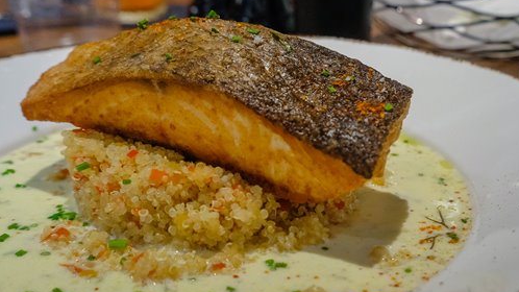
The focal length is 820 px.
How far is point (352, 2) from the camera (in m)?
0.528
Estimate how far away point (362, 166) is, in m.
0.292
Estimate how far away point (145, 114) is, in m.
0.341
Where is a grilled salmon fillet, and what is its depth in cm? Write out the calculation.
Pixel: (233, 102)
Endpoints: (43, 74), (396, 130)
Apparent span = sqrt((396 - 43)^2 + (130 - 74)^2) = 357 px
True span: about 14.1 cm
Distance = focal length * true span / apparent span = 820 * 14.1 / 357 = 32.4 cm
